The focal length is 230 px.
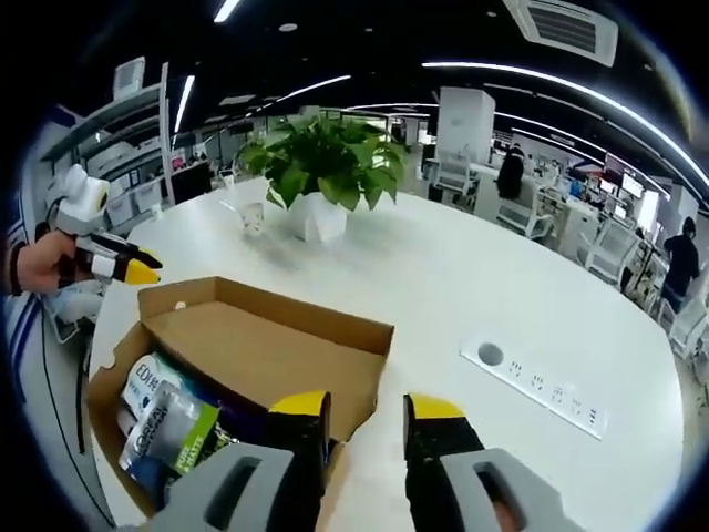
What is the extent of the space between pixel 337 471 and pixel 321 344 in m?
0.15

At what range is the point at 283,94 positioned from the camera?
4.03m

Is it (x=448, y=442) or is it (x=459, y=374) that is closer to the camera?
(x=448, y=442)

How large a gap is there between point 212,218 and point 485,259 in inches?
36.22

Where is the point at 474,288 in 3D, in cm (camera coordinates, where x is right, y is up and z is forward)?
(20.9, -0.6, 41.9)

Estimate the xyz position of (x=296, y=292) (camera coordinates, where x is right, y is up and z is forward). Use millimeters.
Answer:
(-121, -11, 393)

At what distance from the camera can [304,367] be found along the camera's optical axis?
217 millimetres

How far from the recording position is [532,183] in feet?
5.23

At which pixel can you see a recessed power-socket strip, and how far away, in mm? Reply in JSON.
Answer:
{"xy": [534, 379], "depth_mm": 251}

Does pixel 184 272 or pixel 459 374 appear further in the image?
pixel 184 272

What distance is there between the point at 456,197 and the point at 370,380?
3176mm

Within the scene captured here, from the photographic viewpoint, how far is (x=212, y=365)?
171 mm

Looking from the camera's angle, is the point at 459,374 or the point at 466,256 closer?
the point at 459,374

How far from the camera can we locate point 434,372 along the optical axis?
0.27m

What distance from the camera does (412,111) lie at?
4.52 m

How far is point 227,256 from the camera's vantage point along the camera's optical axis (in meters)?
0.49

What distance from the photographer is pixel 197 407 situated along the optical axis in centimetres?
15.0

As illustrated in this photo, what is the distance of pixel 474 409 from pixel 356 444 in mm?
142
